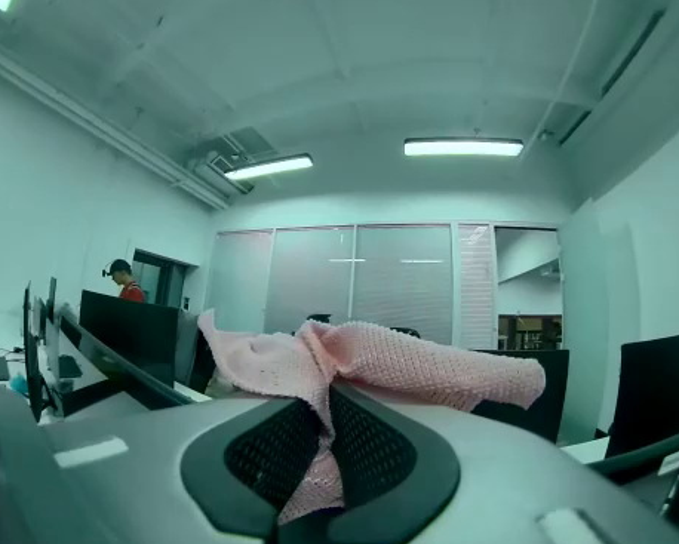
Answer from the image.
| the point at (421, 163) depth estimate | 2.7 metres. |
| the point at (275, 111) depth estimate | 2.1 metres. |
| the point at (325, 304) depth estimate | 2.7 metres. |
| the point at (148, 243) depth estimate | 2.4 metres. |
